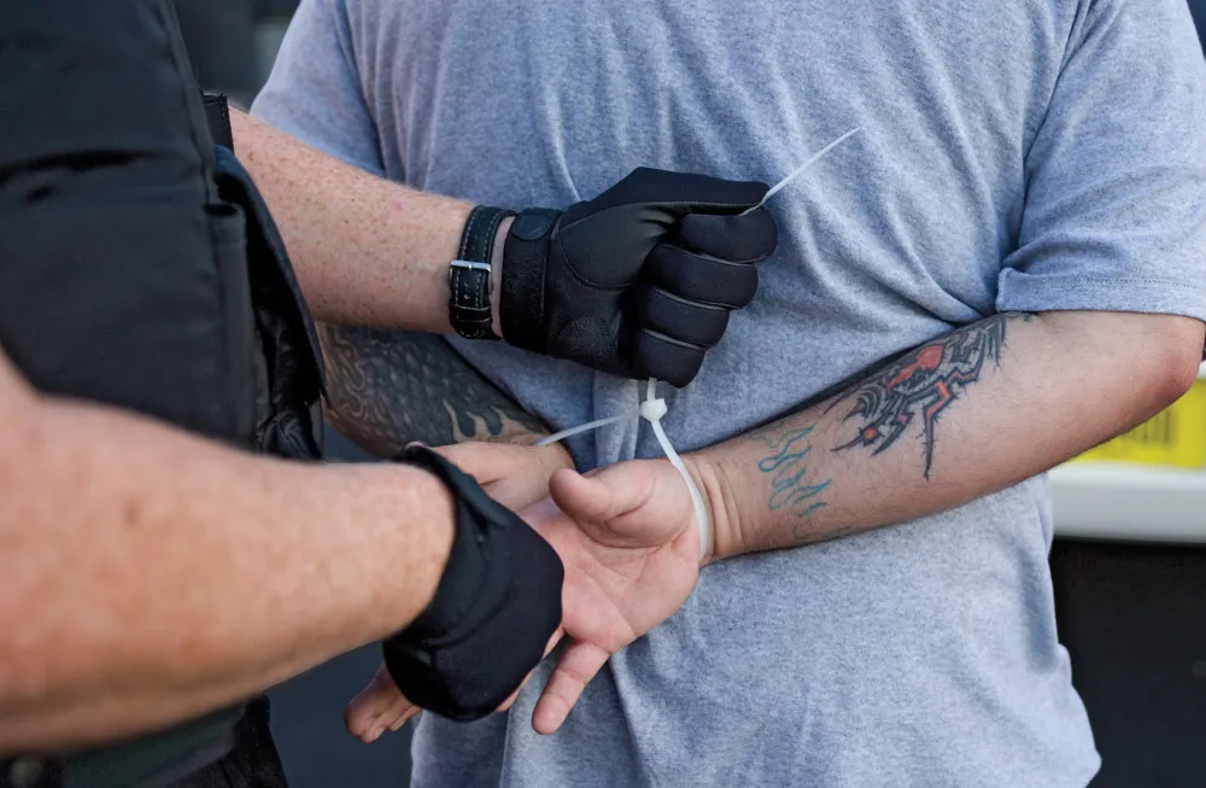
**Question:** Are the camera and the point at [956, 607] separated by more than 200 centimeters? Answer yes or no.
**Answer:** no

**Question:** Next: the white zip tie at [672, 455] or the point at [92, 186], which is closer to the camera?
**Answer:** point at [92, 186]

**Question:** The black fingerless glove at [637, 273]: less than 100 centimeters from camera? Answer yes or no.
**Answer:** yes

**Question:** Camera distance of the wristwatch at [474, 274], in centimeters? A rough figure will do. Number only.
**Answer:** 89

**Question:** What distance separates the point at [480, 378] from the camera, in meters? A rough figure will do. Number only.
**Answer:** 0.95

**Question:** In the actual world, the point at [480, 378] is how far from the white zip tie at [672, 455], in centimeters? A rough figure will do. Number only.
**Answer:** 15

